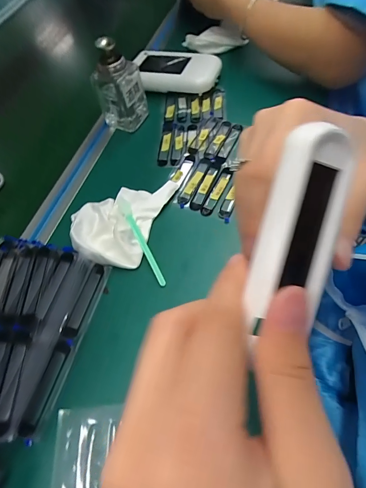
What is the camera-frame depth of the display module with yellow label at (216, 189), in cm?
36.9
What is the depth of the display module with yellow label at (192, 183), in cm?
38.1
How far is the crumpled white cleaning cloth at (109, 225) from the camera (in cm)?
35.1
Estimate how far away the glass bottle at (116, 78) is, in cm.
41.1
